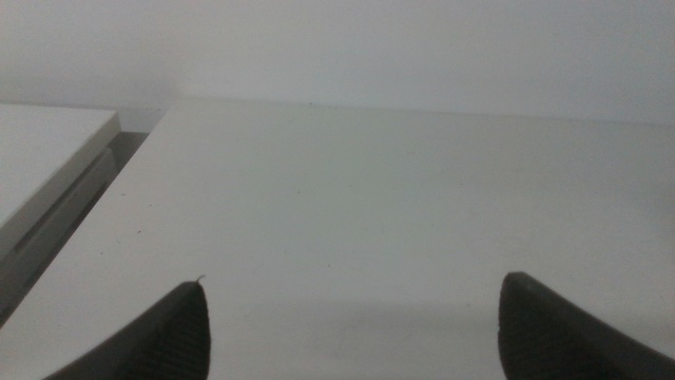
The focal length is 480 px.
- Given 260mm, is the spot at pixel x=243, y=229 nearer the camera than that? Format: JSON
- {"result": false}
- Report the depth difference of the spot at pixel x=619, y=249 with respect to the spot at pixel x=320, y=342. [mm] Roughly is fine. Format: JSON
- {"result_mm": 98}
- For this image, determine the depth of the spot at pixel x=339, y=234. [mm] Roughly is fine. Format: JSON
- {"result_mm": 395}
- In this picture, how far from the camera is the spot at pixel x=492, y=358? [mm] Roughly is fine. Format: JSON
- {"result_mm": 299}
